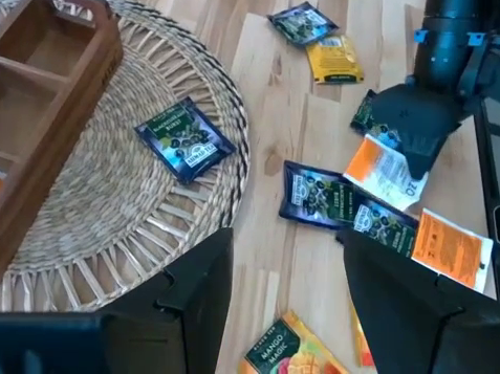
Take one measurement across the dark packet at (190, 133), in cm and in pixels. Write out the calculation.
Actual span ≈ 6.1 cm
Edges: (162, 159), (207, 119)
Apparent span = √((207 - 162)² + (159 - 119)²) = 60 px
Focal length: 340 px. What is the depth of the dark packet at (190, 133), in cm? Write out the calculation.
Depth = focal length × actual span / apparent span = 340 × 6.1 / 60 = 34.6 cm
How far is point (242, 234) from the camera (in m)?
0.311
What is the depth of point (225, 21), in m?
0.408
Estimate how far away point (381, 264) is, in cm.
8.2
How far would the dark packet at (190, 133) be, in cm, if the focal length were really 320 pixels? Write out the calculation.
Depth = focal length × actual span / apparent span = 320 × 6.1 / 60 = 32.5 cm
